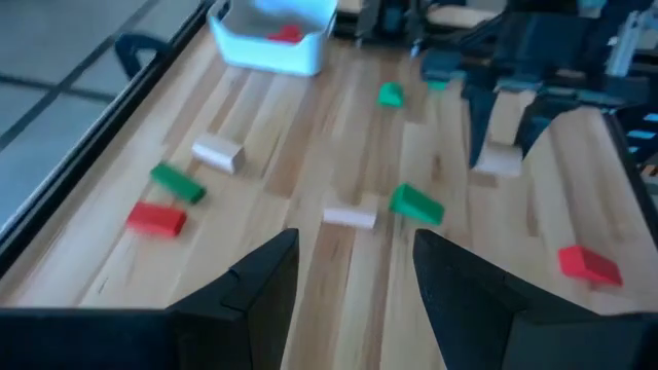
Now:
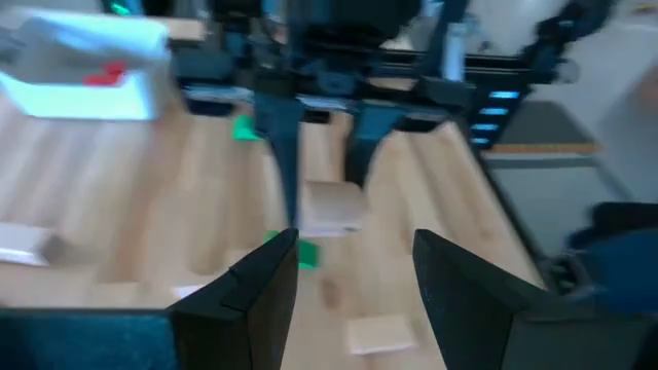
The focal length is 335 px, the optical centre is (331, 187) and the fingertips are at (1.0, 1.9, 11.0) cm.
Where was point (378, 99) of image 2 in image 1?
[560, 86]
